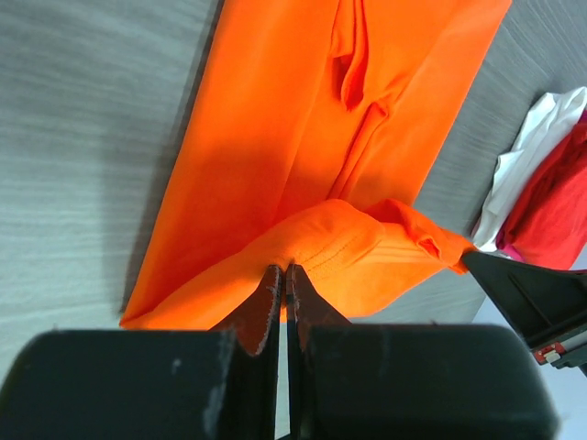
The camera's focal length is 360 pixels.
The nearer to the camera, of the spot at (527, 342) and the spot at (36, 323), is the spot at (36, 323).
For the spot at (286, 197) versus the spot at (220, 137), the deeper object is the spot at (286, 197).
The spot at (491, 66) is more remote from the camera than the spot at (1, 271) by 18 cm.
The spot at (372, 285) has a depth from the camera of 26 cm.
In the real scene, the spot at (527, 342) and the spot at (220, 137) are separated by 27 cm, point to point.
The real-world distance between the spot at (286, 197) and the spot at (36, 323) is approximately 17 cm.
